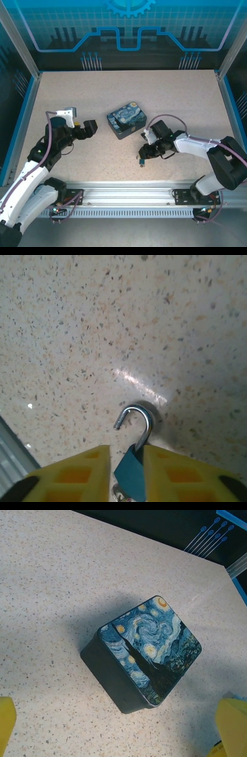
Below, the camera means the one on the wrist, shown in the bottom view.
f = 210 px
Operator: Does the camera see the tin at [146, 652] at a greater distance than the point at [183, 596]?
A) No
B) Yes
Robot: A
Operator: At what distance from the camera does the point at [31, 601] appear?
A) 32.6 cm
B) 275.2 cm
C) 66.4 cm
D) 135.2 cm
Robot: A
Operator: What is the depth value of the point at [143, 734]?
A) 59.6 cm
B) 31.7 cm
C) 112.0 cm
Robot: B
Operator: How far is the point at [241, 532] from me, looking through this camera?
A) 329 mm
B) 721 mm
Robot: B
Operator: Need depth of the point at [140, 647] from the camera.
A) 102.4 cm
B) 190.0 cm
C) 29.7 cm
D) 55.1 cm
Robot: C
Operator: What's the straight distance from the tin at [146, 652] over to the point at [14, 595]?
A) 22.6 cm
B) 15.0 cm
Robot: A
